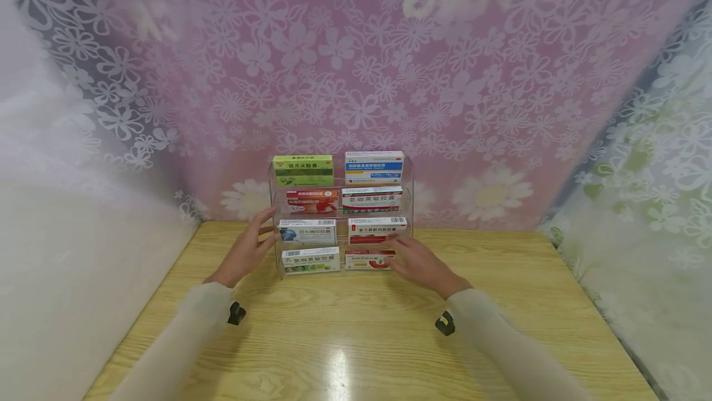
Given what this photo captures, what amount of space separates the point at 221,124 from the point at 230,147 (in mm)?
57

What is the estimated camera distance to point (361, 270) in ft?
2.15

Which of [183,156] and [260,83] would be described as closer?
[260,83]

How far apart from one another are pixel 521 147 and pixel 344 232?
0.45 metres

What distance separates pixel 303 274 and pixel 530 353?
46.3cm

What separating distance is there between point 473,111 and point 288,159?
385mm

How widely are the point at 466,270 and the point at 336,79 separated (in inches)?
22.41

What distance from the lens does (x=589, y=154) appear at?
1.918 feet

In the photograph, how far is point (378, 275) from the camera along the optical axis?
640 millimetres

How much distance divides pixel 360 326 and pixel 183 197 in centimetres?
56.2

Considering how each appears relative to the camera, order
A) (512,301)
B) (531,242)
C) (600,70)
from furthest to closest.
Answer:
(531,242), (512,301), (600,70)

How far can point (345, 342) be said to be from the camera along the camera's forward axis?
20.95 inches

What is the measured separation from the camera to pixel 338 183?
0.62 metres

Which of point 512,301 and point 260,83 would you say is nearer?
point 260,83

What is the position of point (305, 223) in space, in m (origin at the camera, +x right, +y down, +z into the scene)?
(-0.094, 0.056, 0.587)

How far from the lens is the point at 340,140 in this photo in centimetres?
57.2

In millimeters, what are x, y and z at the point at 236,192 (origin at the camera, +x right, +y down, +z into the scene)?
(-301, -25, 719)

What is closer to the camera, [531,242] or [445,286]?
[445,286]

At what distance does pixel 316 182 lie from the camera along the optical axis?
1.953 ft

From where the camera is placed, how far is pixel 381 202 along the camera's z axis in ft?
1.99

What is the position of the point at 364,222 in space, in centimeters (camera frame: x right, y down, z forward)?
(3.5, 5.2, 59.1)

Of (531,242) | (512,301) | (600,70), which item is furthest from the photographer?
(531,242)

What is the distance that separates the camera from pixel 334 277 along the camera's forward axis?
647 mm
